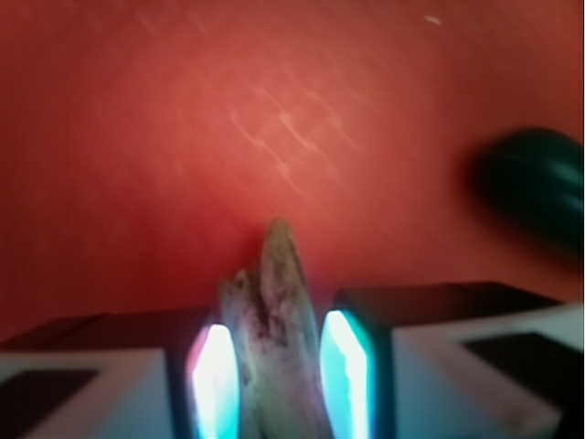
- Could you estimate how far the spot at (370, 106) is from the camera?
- The camera is 0.083 metres from the spot at (370, 106).
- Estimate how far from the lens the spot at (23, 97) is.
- It's roughly 0.072 metres from the lens.
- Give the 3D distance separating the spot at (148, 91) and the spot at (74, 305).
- roughly 0.060 metres
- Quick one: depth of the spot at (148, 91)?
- The depth is 0.076 metres.
